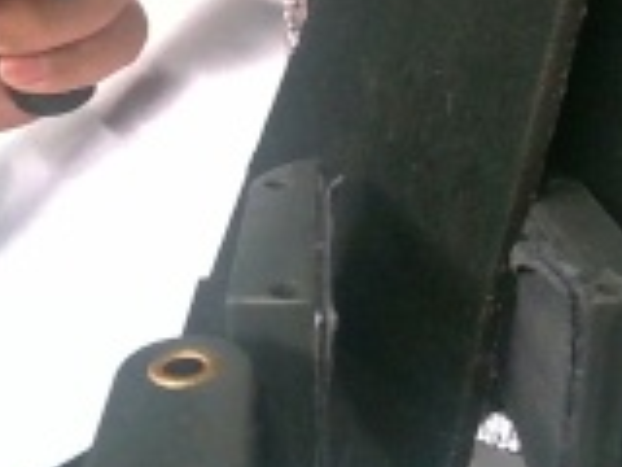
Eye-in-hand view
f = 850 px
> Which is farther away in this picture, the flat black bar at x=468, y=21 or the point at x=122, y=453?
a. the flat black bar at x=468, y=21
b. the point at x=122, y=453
a.
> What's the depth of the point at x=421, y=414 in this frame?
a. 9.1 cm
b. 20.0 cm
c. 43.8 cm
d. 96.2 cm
a.
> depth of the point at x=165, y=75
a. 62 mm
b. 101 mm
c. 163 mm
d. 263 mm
d.
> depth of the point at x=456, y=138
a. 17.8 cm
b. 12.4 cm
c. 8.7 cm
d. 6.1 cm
c.
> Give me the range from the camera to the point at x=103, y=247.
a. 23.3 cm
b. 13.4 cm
a.
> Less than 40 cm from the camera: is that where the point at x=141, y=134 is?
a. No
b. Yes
b.
